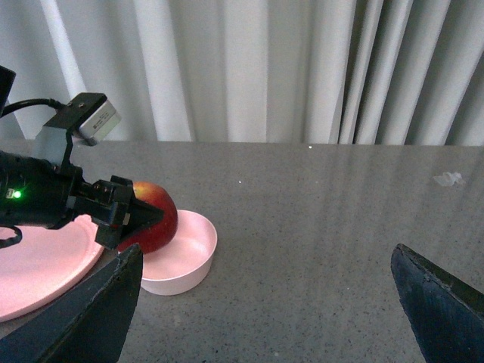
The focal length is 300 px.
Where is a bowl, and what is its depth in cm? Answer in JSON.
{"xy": [174, 268], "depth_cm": 39.4}
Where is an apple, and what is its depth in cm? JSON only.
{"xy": [152, 238], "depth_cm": 34.8}
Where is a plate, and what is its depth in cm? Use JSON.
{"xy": [51, 260], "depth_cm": 40.7}
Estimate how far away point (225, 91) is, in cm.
67.7
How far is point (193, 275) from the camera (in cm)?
35.4
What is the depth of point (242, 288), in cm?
37.1
